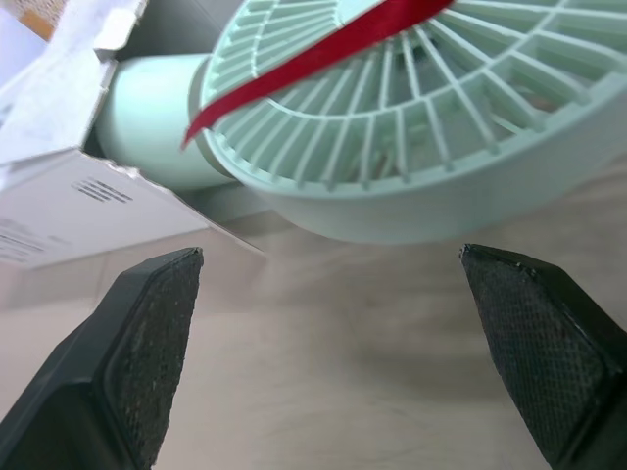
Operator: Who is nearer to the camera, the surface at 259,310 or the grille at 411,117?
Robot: the grille at 411,117
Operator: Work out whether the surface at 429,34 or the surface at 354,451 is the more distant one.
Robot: the surface at 354,451
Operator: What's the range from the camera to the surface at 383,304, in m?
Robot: 0.143 m
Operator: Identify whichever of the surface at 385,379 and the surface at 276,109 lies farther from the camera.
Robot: the surface at 385,379
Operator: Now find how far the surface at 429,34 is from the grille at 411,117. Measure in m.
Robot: 0.026 m
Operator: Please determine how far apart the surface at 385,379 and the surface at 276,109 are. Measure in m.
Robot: 0.094 m
